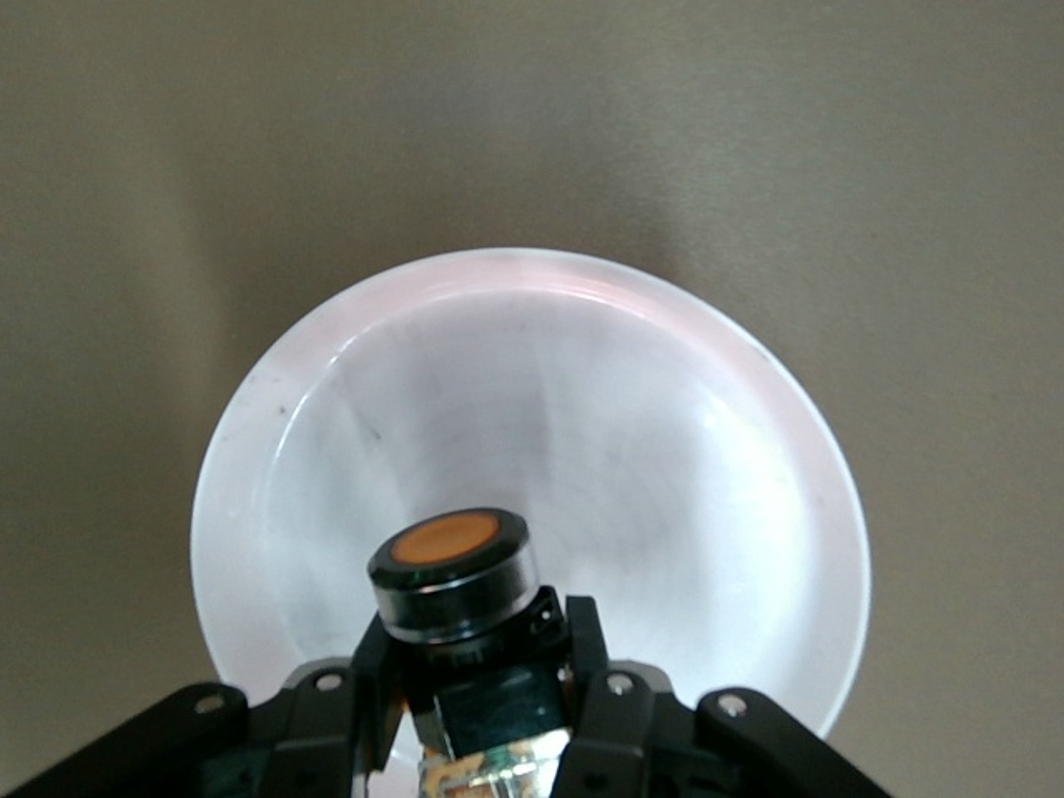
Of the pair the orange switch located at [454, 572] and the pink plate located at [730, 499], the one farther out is the pink plate.
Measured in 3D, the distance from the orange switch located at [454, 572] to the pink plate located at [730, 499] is 85 millimetres.
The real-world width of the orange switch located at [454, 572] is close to 33 millimetres.
